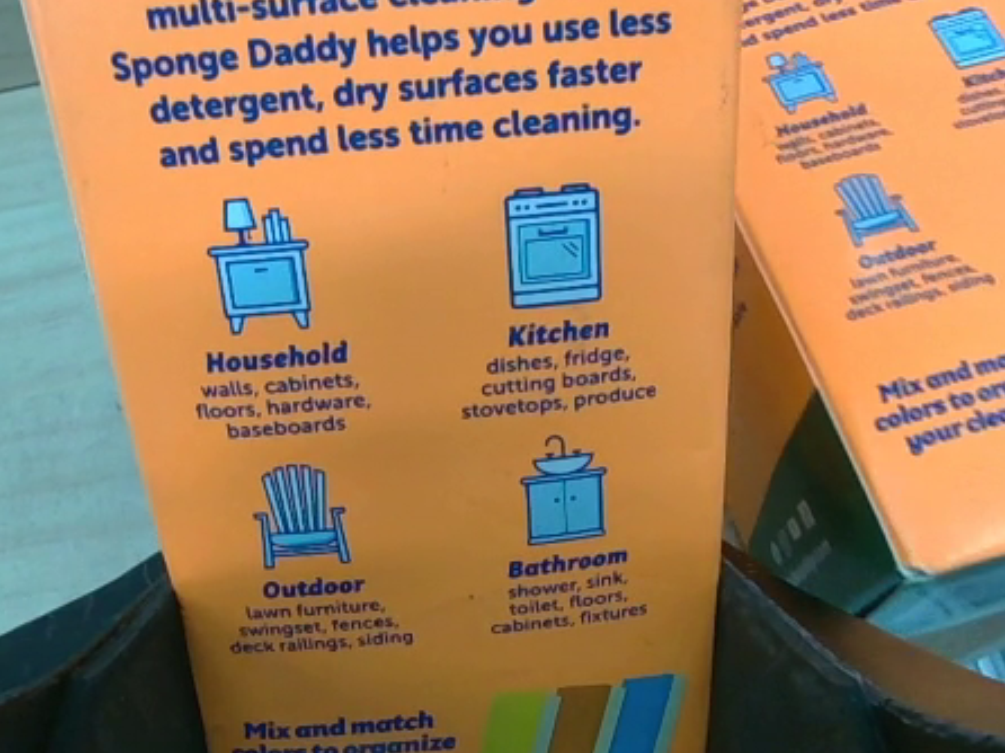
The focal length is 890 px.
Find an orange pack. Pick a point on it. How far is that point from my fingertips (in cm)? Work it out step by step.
Where the fingertips would meet: at (455, 537), depth ≈ 14.9 cm
Orange pack: at (393, 134), depth ≈ 8.9 cm
Ahead = object depth - fingertip depth = 8.9 - 14.9 = -6.0 cm
Right of the fingertips ≈ -0.6 cm
Down from the fingertips ≈ -4.8 cm
Total distance = sqrt(ahead^2 + right^2 + down^2) = sqrt((-6.0)^2 + (-0.6)^2 + (-4.8)^2) = 7.7 cm
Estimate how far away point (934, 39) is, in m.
0.150
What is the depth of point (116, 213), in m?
0.091
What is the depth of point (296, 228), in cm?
9.3
